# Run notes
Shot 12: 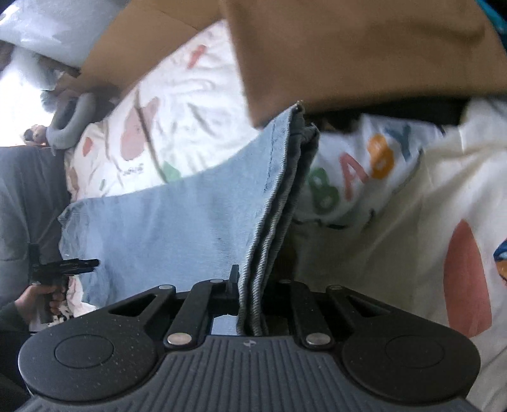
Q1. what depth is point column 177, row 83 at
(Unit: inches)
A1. Approximately 16.9 inches.

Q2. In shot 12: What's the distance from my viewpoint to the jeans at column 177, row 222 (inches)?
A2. Approximately 12.8 inches.

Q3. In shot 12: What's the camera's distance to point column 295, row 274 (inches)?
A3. Approximately 8.3 inches.

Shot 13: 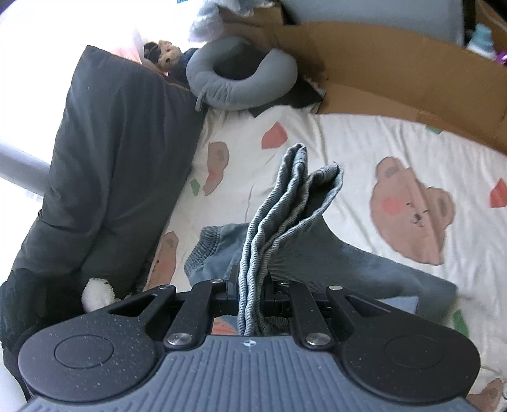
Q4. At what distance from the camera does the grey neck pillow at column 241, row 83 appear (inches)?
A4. Approximately 21.0 inches.

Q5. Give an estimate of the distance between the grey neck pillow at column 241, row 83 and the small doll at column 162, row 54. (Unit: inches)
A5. Approximately 11.3 inches.

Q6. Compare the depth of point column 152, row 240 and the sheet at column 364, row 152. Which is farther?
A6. Point column 152, row 240.

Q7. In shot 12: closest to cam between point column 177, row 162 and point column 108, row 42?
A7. Point column 177, row 162.

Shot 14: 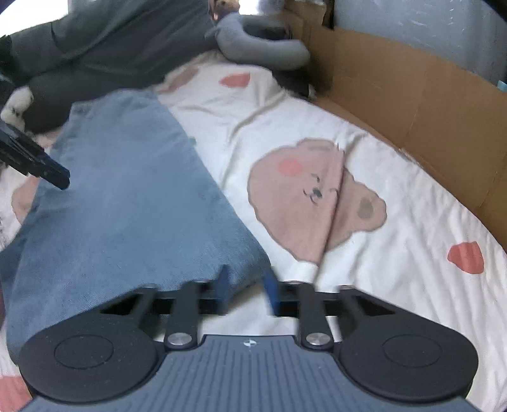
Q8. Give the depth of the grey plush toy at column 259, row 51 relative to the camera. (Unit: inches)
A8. Approximately 20.1 inches.

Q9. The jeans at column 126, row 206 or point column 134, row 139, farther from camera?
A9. Point column 134, row 139.

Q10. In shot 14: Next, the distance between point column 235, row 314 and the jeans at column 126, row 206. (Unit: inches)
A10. Approximately 7.1 inches.

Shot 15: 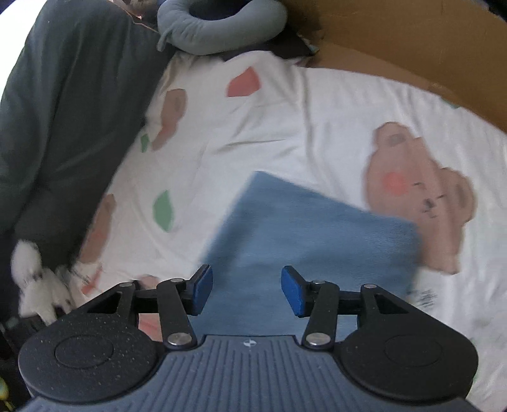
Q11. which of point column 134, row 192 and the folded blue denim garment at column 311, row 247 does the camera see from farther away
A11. Point column 134, row 192.

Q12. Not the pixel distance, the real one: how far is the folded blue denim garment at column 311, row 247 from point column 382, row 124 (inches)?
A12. Approximately 9.7 inches.

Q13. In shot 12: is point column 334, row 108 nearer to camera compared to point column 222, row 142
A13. Yes.

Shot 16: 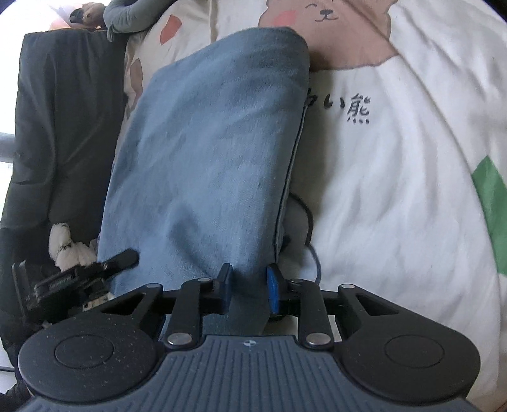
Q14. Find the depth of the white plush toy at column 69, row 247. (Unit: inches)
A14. Approximately 21.9 inches.

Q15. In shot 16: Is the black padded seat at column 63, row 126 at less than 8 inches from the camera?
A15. No.

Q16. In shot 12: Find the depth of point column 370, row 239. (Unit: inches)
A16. Approximately 7.0 inches.

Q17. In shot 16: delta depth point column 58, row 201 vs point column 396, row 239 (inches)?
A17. Approximately 17.7 inches.

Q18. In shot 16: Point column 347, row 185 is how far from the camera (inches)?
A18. Approximately 6.1 inches.

